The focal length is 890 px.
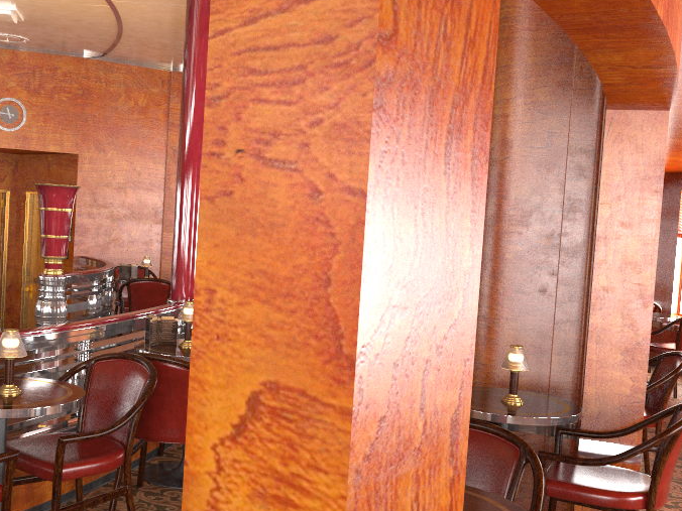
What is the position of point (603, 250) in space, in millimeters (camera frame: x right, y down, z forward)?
(1199, -23, 4195)

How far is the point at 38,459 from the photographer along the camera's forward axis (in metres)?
3.48

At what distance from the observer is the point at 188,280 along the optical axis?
6068 millimetres

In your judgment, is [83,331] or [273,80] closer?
[273,80]

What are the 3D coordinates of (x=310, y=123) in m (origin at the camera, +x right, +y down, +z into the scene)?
(-0.04, -0.16, 1.10)

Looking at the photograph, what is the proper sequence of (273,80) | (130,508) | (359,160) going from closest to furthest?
(359,160), (273,80), (130,508)

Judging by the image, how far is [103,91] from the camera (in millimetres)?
10289

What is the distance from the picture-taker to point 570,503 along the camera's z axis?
4168 mm

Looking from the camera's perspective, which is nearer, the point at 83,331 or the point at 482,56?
the point at 482,56

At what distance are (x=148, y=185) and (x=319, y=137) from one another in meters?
9.91

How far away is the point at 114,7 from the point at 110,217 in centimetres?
333

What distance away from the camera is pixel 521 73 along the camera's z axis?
181 inches

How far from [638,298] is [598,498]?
970mm

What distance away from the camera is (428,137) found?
1173mm

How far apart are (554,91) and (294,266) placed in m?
3.72

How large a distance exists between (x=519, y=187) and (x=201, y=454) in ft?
11.9

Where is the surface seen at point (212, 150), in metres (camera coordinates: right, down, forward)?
(-0.17, -0.14, 1.19)

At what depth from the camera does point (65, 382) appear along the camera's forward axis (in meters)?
3.69

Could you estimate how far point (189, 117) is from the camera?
6021 millimetres

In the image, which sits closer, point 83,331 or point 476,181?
point 476,181

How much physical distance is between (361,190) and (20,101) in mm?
9686

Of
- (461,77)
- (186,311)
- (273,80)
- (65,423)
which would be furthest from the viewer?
(186,311)

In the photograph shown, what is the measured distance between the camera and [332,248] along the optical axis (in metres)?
1.08
